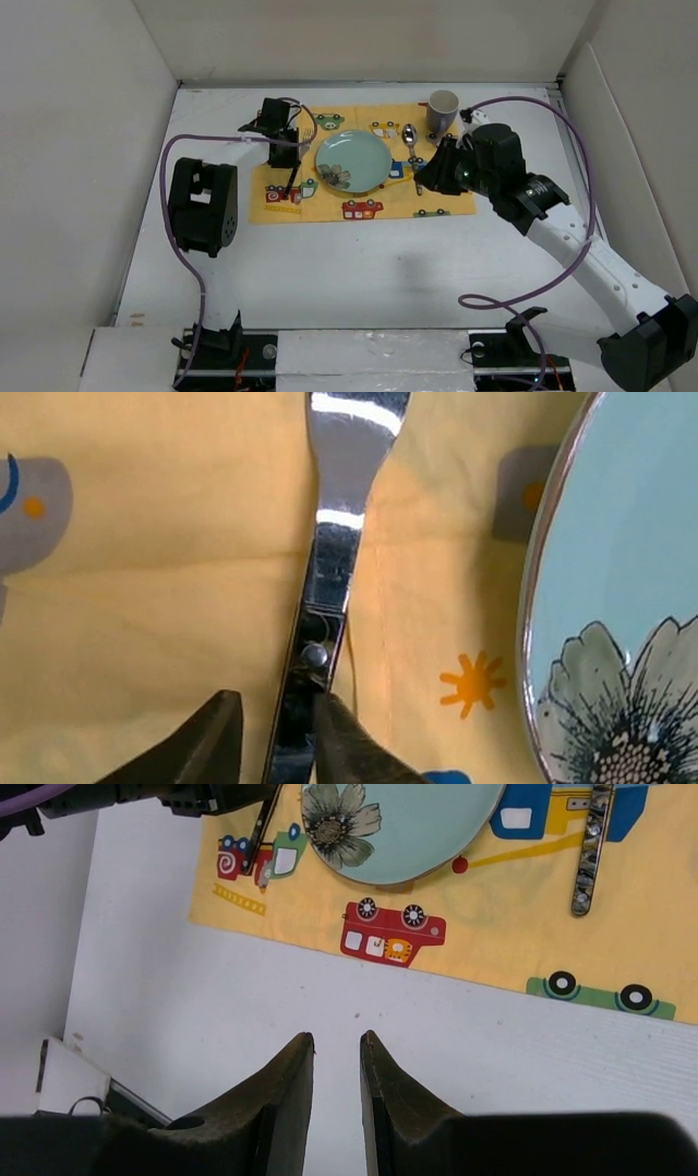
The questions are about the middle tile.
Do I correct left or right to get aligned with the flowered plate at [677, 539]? right
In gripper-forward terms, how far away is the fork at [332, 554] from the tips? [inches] 1.0
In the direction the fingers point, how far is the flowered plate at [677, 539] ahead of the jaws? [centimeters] 3.3
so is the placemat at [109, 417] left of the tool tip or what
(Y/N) Y
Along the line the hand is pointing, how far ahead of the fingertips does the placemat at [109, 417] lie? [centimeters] 4.3
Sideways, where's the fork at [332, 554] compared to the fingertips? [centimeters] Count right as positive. 1.4
